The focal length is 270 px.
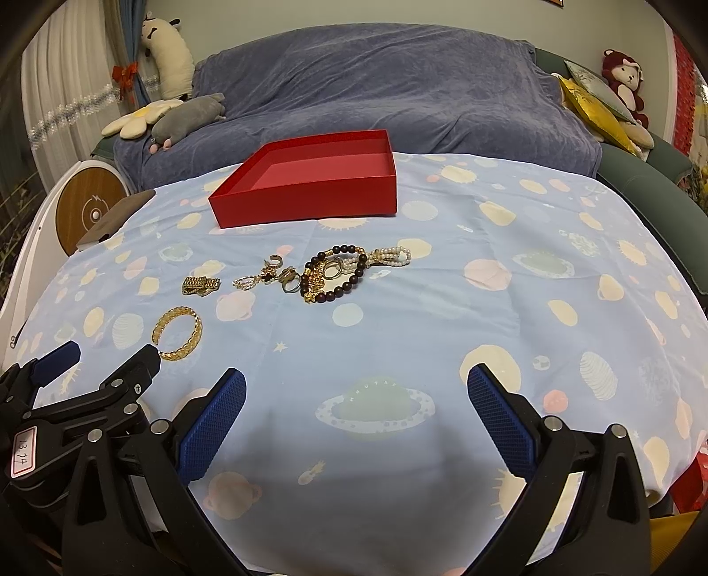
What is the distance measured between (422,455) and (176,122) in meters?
1.47

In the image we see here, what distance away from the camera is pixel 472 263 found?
0.25 meters

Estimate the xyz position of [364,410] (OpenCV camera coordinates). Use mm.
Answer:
(7, 78, 161)

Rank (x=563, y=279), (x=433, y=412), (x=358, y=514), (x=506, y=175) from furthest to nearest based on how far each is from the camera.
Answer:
(x=506, y=175)
(x=563, y=279)
(x=433, y=412)
(x=358, y=514)

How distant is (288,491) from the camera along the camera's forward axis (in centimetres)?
12.4

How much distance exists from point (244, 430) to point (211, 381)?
5.0 centimetres

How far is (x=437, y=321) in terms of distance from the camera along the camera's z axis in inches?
8.09

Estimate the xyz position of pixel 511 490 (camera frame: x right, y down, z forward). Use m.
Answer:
(0.094, 0.121, 0.108)

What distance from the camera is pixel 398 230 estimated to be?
296 mm

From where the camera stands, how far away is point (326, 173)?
425 millimetres

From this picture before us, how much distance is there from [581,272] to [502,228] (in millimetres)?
110

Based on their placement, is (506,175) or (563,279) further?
(506,175)

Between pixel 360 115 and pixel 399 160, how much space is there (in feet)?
1.74

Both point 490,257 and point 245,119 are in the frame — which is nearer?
point 490,257

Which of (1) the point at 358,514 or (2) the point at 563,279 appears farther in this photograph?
(2) the point at 563,279

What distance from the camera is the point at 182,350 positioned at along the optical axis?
0.20m

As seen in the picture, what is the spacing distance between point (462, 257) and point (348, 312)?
0.423 feet

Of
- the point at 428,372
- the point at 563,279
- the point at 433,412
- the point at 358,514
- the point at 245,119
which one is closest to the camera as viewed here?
the point at 358,514

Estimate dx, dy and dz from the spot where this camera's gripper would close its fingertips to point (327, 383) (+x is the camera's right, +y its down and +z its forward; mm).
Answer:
(-19, 28, 47)

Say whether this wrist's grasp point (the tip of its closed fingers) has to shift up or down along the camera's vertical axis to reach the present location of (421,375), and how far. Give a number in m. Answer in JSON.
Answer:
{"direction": "down", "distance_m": 0.023}

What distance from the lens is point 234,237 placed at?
0.31 metres

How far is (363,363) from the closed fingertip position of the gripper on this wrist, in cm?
5.8

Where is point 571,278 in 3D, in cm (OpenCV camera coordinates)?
(22.9, -0.9, 22.1)

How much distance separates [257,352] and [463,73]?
1.46 metres

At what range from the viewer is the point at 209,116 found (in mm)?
1041

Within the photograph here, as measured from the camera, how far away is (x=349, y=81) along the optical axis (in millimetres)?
1000

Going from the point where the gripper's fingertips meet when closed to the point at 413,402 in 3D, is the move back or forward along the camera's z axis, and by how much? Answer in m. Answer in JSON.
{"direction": "forward", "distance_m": 0.032}
